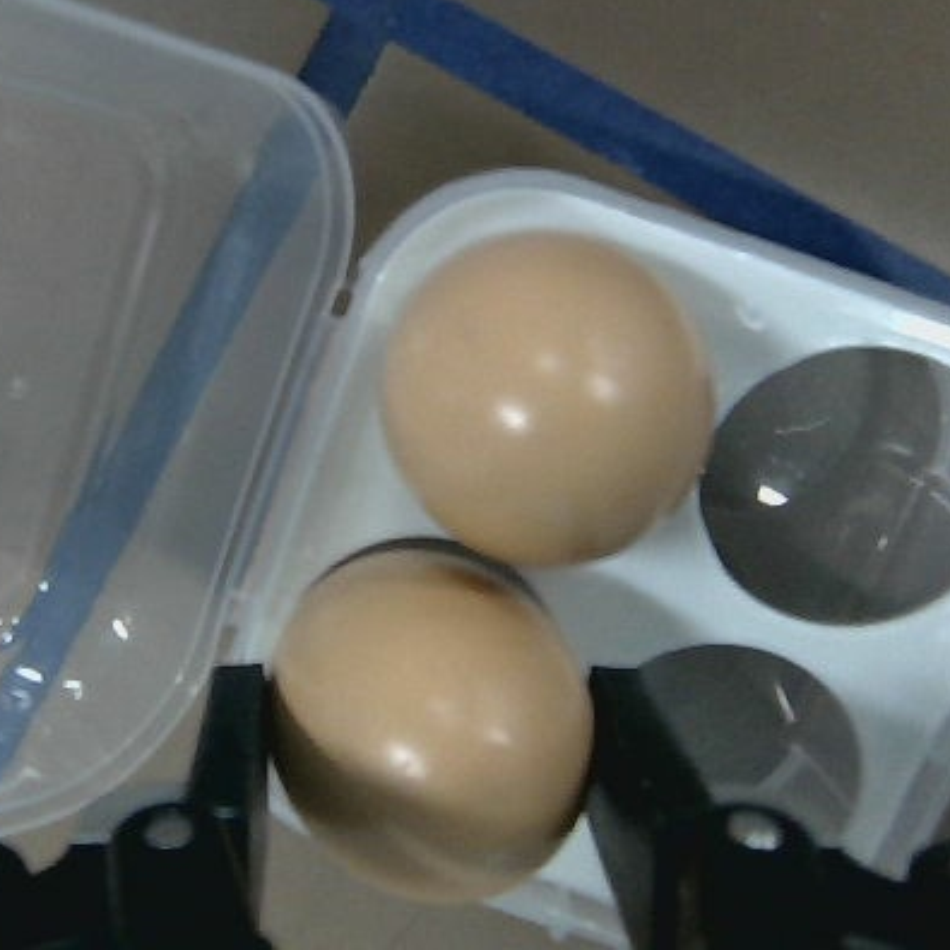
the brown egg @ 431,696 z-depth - 0.13 m
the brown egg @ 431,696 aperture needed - 0.04 m
